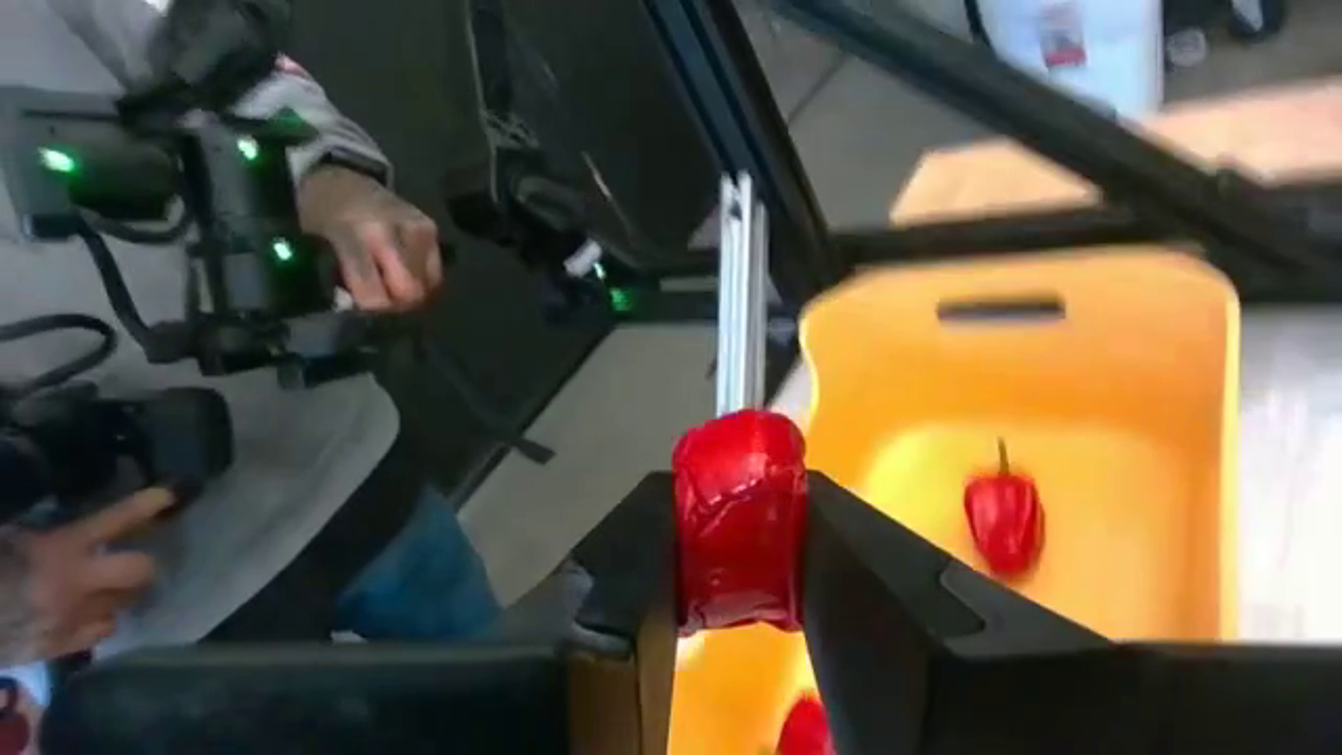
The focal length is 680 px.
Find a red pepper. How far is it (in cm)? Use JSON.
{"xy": [739, 523], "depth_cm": 9.0}
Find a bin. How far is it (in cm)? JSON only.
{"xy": [1175, 378], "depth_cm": 23.2}
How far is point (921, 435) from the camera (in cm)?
30.0
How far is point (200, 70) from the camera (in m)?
0.36
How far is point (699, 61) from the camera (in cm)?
32.9
